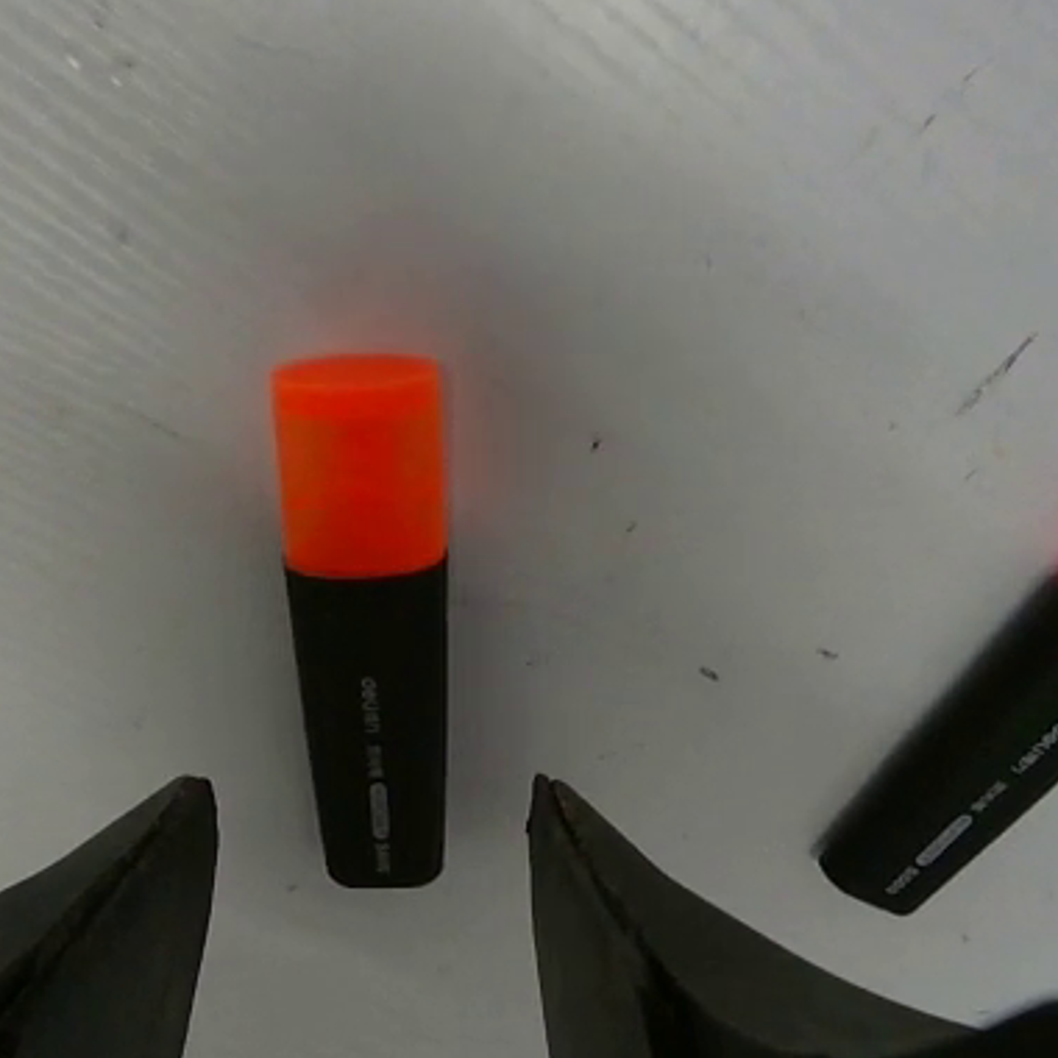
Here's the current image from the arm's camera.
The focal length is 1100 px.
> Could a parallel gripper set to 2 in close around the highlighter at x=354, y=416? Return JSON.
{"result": true}
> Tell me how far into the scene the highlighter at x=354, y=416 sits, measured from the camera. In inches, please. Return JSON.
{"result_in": 6.5}
